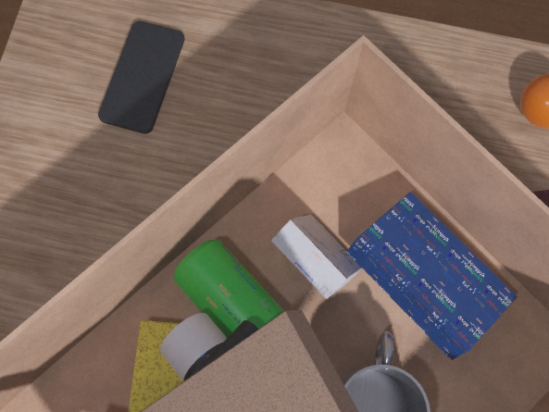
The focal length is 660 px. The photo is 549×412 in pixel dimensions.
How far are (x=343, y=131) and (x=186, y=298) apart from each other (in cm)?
27.7

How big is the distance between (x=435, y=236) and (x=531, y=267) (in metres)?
0.104

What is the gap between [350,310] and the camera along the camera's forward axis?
29.59 inches

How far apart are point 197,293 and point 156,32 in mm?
351

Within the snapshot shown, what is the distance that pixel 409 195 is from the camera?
29.52 inches

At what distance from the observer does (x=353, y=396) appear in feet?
2.368

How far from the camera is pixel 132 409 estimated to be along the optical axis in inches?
27.19

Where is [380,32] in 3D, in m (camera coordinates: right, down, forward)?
(0.137, -0.222, 0.854)

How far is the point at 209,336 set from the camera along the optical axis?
644 mm

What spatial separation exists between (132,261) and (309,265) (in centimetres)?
18.2

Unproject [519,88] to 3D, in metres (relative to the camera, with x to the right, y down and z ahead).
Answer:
(0.307, -0.147, 0.834)

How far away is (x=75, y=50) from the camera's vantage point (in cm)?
84.3

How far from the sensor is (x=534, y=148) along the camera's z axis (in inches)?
31.97

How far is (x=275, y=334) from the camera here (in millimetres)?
525
